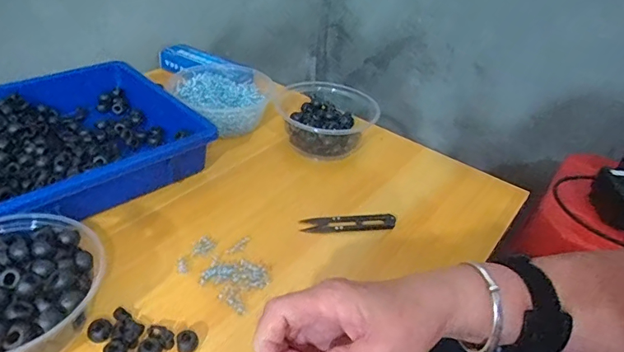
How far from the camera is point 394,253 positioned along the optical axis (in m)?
0.48

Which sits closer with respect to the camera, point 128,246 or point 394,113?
point 128,246

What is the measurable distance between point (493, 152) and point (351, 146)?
1.890ft

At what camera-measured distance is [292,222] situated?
0.50 metres

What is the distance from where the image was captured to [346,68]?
44.61 inches

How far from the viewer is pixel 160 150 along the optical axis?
0.47m

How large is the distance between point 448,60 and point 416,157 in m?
0.41

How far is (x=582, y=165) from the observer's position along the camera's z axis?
74.3 cm

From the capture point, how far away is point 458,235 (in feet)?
1.70

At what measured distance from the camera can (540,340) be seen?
31.6 cm

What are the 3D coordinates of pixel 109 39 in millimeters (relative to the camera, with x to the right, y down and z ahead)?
(-312, -209, 690)

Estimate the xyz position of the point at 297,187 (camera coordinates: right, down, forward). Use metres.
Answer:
(-0.018, 0.014, 0.558)

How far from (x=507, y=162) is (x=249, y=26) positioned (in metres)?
0.64

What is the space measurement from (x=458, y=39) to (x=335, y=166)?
0.46m

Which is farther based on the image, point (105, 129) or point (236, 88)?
point (236, 88)

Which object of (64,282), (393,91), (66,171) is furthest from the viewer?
(393,91)

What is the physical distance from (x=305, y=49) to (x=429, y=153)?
22.21 inches

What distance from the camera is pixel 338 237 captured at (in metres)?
0.48

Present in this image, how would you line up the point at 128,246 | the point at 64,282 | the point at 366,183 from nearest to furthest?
the point at 64,282 < the point at 128,246 < the point at 366,183

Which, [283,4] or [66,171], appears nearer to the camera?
[66,171]

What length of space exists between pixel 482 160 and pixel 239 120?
0.69 meters

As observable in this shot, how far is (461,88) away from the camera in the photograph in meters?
0.97

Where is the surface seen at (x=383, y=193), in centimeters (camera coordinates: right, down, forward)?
(8.6, 2.0, 55.8)
